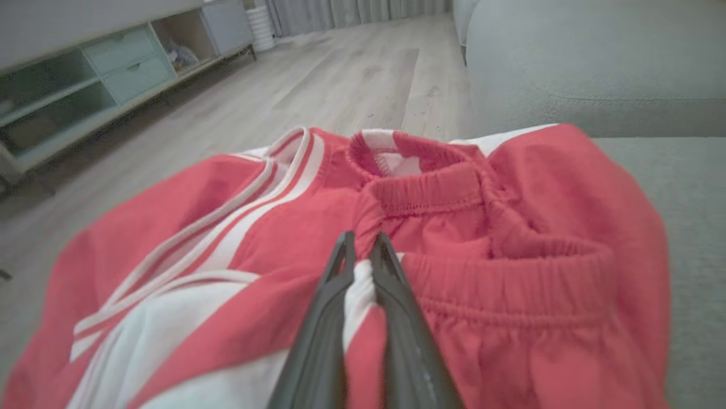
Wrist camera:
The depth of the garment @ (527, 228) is 106 mm.
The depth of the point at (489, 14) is 861 mm.
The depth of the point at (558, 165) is 127 mm.
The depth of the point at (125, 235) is 165 mm.
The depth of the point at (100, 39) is 1292 mm.
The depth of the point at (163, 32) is 1937 mm.
